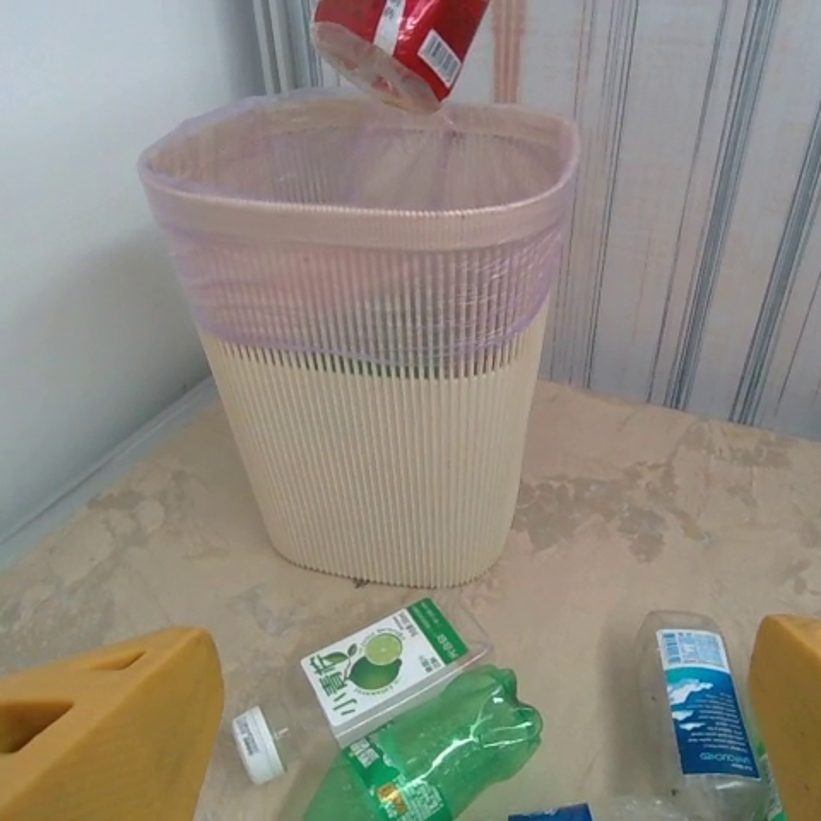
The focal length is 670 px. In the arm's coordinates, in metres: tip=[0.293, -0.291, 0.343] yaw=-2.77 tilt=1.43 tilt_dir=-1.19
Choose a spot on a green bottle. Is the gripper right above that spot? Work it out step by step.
Green bottle: at (421, 768)
Going straight down, the gripper lands: below the picture
Gap right in the picture: about -0.031 m
Gap up in the picture: about 0.122 m
Picture right, in the arm's axes = (cos(yaw), sin(yaw)) = (cos(-2.77), sin(-2.77)) = (-0.932, -0.363)
Picture up, in the arm's axes = (-sin(yaw), cos(yaw)) = (0.363, -0.932)
Move = gap right * picture right + gap up * picture up = -0.031 * (-0.932, -0.363) + 0.122 * (0.363, -0.932) = (0.073, -0.102) m
New position = tip + move = (0.293, -0.291) + (0.073, -0.102) = (0.366, -0.393) m
Distance to move = sqrt(0.073^2 + (-0.102)^2) = 0.125 m
Lined up (within 0.02 m)? 0.125 >= 0.02, so no
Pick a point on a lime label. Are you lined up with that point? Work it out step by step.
Lime label: at (380, 662)
Going straight down, the gripper lands: below the picture
Gap right in the picture: about -0.062 m
Gap up in the picture: about 0.194 m
Picture right, in the arm's axes = (cos(yaw), sin(yaw)) = (cos(-2.77), sin(-2.77)) = (-0.932, -0.363)
Picture up, in the arm's axes = (-sin(yaw), cos(yaw)) = (0.363, -0.932)
Move = gap right * picture right + gap up * picture up = -0.062 * (-0.932, -0.363) + 0.194 * (0.363, -0.932) = (0.128, -0.158) m
New position = tip + move = (0.293, -0.291) + (0.128, -0.158) = (0.421, -0.449) m
Distance to move = sqrt(0.128^2 + (-0.158)^2) = 0.203 m
Lined up (within 0.02 m)? 0.203 >= 0.02, so no
